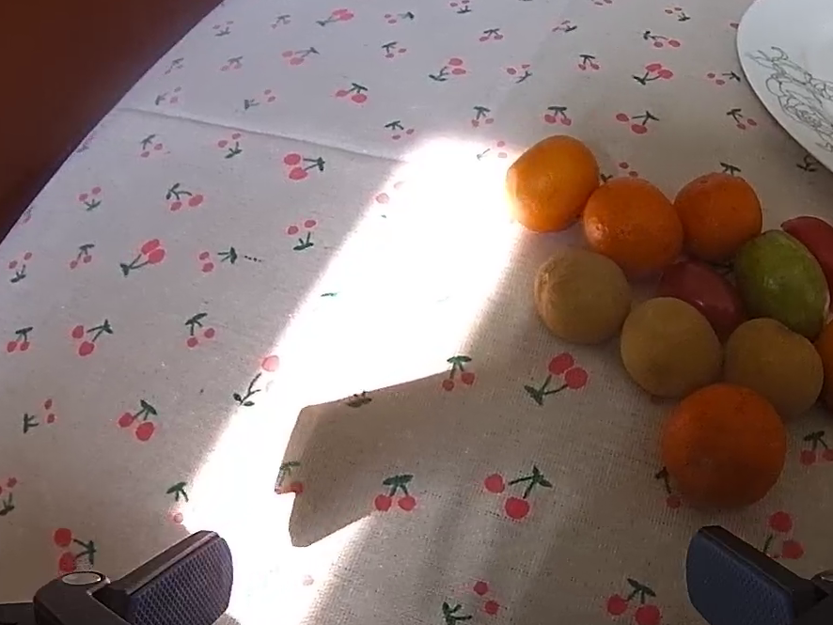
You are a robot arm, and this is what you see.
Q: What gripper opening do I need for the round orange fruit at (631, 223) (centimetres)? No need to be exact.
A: about 3 centimetres
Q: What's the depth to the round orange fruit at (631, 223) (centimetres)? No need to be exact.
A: about 20 centimetres
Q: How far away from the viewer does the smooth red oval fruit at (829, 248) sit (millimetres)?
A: about 198 millimetres
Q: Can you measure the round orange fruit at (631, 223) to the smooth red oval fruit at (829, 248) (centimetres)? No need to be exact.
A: about 7 centimetres
